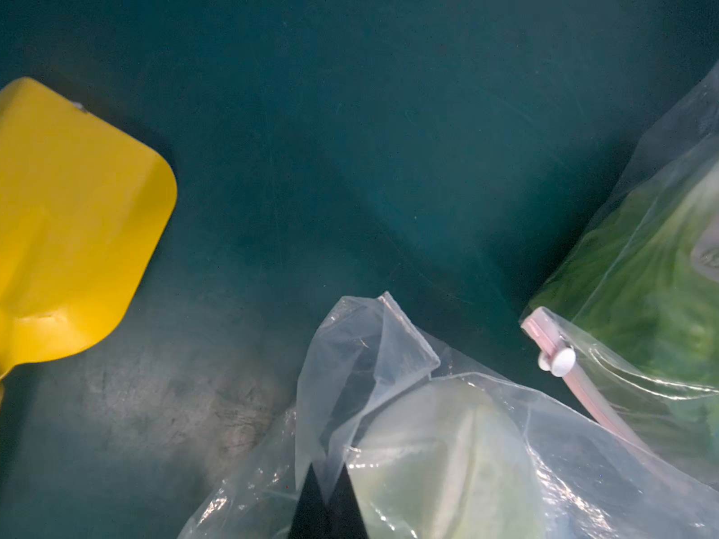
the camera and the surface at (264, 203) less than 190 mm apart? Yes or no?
yes
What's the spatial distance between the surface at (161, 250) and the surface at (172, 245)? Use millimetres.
5 mm
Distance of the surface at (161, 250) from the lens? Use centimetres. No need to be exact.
13 cm
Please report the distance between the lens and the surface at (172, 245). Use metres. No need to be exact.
0.13 m
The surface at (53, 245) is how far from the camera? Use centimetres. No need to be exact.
9 cm
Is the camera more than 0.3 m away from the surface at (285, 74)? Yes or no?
no
